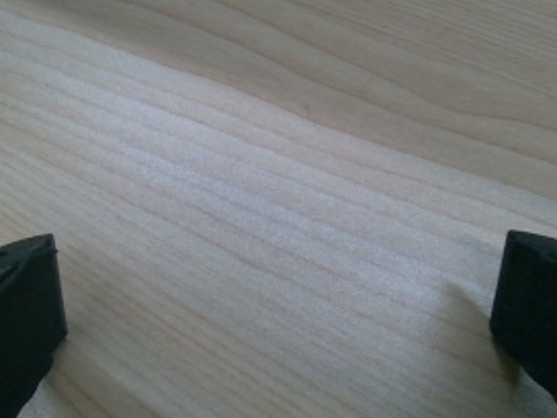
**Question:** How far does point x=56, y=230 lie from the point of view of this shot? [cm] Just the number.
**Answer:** 10.2

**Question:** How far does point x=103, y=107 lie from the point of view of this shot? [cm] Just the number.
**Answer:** 12.0

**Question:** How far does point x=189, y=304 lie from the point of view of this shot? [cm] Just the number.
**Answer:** 9.7

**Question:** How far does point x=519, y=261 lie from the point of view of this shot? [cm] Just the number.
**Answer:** 8.2

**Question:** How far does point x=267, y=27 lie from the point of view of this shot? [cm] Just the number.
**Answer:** 14.0

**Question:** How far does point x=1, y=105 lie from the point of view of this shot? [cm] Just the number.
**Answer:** 11.8

